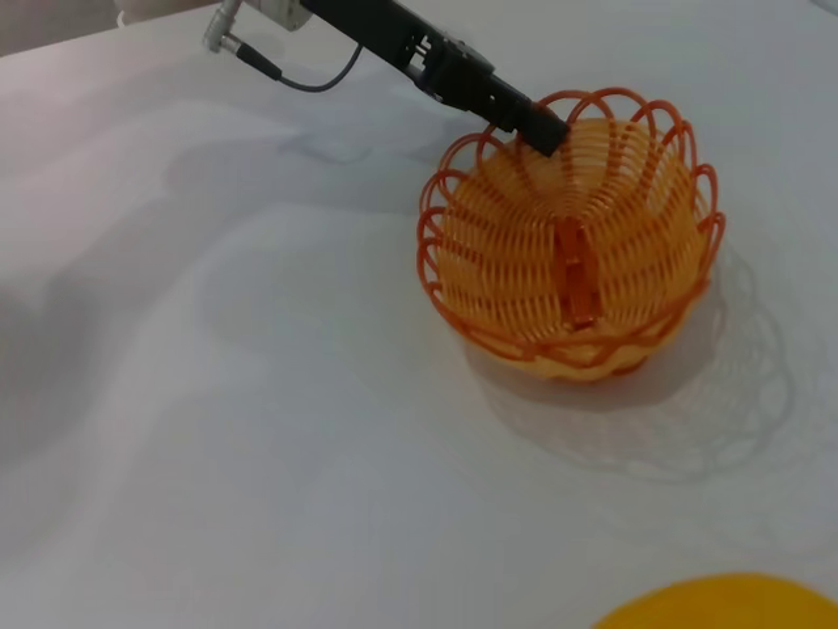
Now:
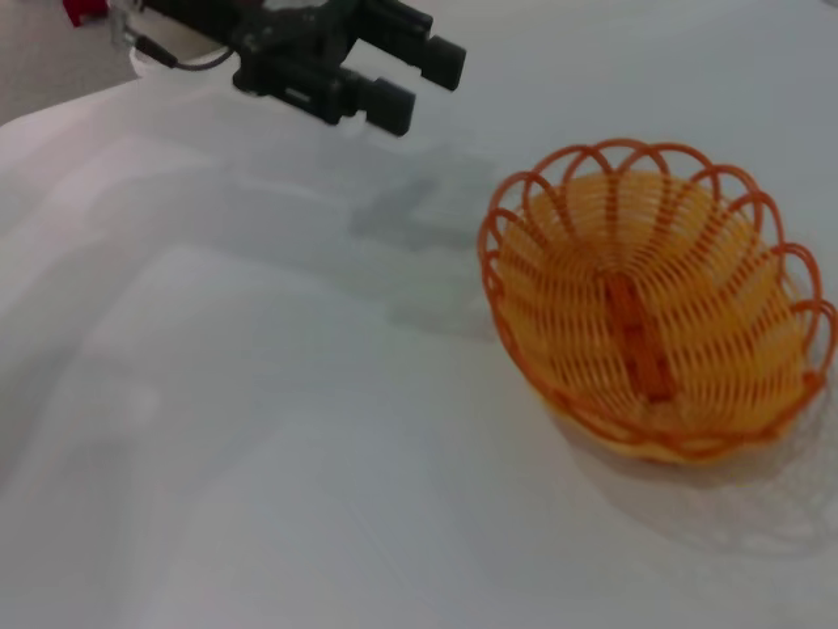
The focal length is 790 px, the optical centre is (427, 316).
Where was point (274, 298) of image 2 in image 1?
[243, 229]
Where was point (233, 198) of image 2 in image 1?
[209, 138]
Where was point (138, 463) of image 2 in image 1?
[102, 369]
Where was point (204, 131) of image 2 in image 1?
[185, 76]
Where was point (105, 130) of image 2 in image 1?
[87, 71]
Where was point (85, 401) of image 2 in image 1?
[55, 314]
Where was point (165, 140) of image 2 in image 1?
[146, 83]
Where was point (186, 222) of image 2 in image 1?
[162, 158]
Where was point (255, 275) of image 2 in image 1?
[226, 209]
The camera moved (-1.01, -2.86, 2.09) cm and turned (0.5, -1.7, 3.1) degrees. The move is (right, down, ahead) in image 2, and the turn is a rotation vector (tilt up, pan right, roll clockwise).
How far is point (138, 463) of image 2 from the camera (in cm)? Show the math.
Match in image 1: (102, 369)
Lens distortion: small
Without the rotation = (102, 369) rotated by (-0.5, 1.7, -3.1) degrees = (132, 392)
Shift in y = 392 − 463 = -71 px
Pixels from centre = 392 − 316 = 76 px
Depth = (focal length × move down − pixels from centre × move ahead) ÷ shift = (790 × (-2.86) − 76 × 2.09) ÷ (-71) = (-2259.4 − 158.84) ÷ (-71) = -2418.24 ÷ (-71) = 34.1 cm
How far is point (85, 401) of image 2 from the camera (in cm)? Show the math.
Match in image 1: (55, 314)
Lens distortion: small
Without the rotation = (55, 314) rotated by (-0.5, 1.7, -3.1) degrees = (84, 340)
Shift in y = 340 − 401 = -61 px
Pixels from centre = 340 − 316 = 24 px
Depth = (focal length × move down − pixels from centre × move ahead) ÷ shift = (790 × (-2.86) − 24 × 2.09) ÷ (-61) = (-2259.4 − 50.16) ÷ (-61) = -2309.56 ÷ (-61) = 37.9 cm
